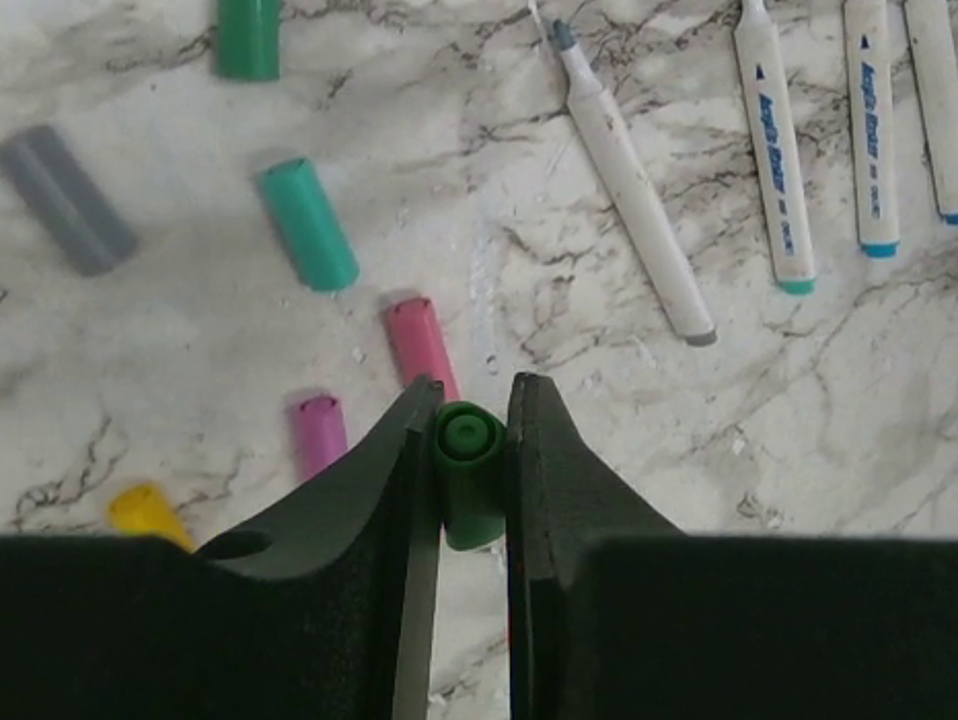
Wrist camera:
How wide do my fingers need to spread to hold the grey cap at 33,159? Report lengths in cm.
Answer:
1.3cm
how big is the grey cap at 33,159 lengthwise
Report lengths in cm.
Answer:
3.2cm
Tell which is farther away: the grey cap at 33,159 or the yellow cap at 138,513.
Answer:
the yellow cap
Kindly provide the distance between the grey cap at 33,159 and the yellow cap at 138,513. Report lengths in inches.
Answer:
3.2in
